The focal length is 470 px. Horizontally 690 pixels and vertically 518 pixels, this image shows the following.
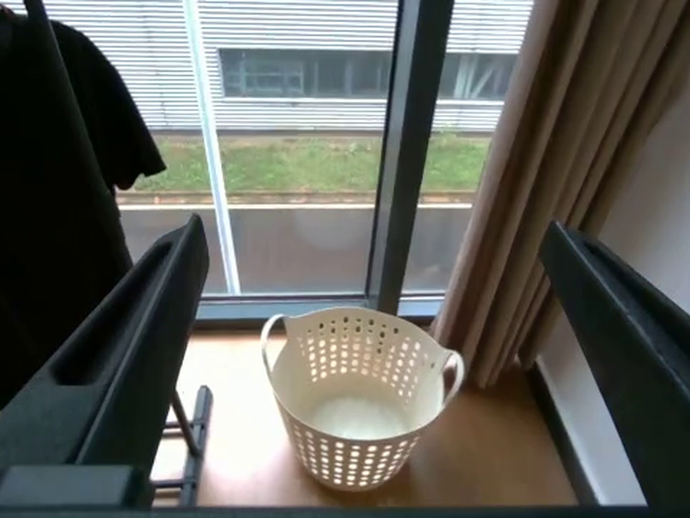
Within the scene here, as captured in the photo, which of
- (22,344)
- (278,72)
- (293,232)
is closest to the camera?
(22,344)

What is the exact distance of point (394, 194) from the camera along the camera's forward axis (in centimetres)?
114.7

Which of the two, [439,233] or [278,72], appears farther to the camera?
[439,233]

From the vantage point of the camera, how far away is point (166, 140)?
125.5 cm

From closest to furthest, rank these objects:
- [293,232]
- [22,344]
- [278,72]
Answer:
[22,344] < [278,72] < [293,232]

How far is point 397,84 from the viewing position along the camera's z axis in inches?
42.37

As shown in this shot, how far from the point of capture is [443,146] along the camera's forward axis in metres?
1.279

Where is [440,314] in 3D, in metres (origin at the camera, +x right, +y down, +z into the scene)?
(0.279, 0.162, 1.349)

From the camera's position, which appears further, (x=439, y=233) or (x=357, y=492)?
(x=439, y=233)

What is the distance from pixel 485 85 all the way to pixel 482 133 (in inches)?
5.07

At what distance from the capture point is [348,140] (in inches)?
49.99

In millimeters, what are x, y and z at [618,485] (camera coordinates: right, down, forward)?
(624, 516, 1045)

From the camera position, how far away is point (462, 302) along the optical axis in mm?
1258

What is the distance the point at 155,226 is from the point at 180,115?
389mm

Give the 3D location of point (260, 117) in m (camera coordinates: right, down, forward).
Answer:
(-0.223, -0.376, 1.221)

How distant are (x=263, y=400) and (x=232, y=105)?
0.839 m

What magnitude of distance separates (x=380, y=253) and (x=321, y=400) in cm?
45.6

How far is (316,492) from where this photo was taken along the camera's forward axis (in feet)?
3.828

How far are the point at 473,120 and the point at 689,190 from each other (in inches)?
21.45

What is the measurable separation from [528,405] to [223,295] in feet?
3.485

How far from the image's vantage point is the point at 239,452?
48.63 inches

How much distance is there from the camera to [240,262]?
1.567m

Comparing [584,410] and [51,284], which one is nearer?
[51,284]
